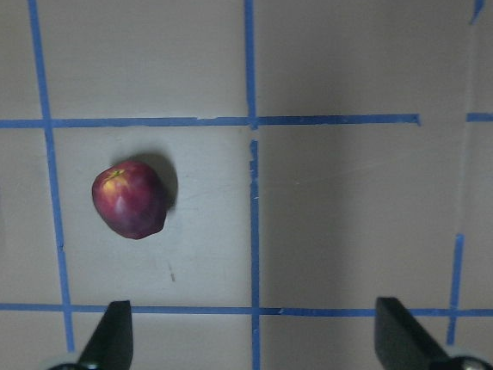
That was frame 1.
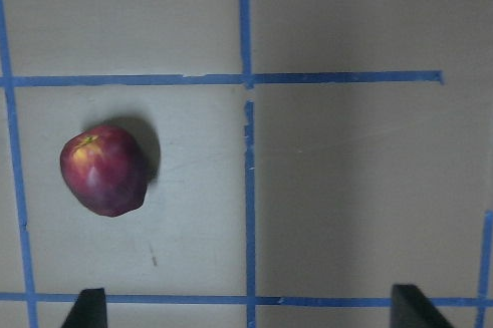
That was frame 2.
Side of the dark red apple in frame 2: left.
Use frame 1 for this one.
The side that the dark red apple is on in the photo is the left.
